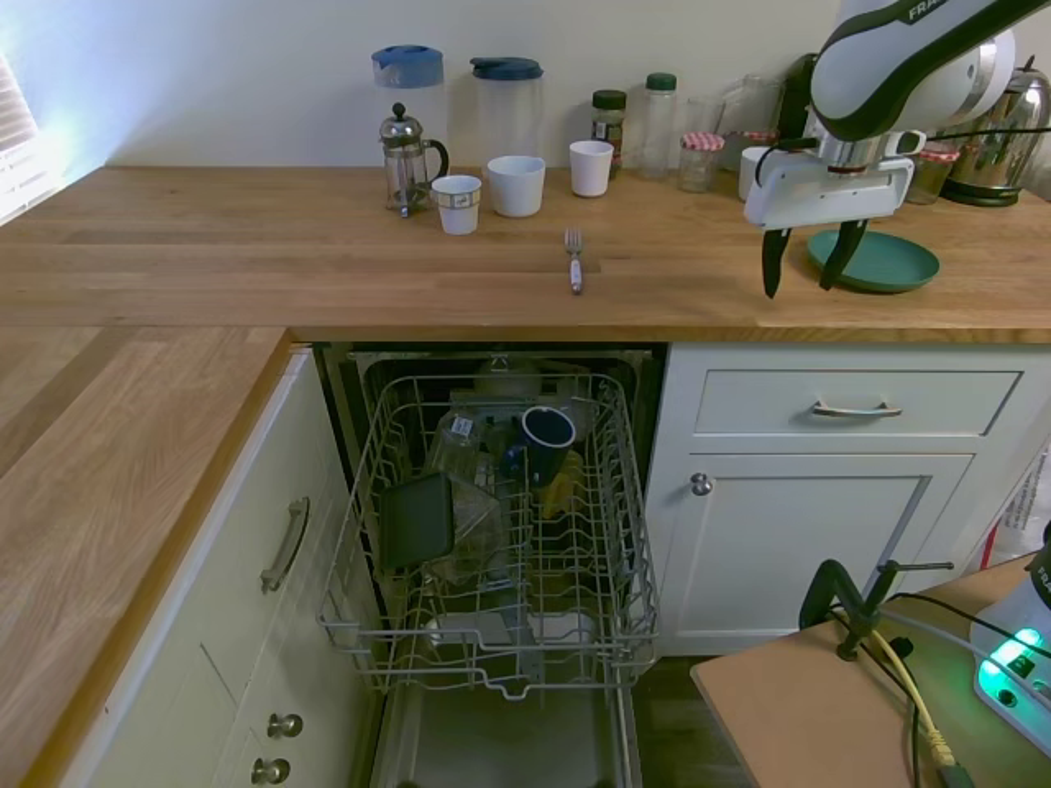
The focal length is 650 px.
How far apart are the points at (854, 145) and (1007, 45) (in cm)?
14.4
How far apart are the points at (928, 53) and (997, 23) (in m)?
0.04
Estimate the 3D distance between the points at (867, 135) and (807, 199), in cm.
15.9
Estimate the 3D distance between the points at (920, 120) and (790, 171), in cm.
14.1
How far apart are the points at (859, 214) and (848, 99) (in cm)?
24.1
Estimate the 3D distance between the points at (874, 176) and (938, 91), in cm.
19.4
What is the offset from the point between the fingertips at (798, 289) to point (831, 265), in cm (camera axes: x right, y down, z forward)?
3.8, -3.0, -0.9
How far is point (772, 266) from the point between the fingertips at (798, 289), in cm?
7.0
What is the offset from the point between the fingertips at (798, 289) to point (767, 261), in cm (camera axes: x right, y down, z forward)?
-5.4, -2.8, -3.7
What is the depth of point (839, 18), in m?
0.64
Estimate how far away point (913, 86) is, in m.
0.53
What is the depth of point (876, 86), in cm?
53.6
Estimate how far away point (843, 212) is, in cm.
75.4
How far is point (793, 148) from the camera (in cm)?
70.2
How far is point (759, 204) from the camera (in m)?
0.72
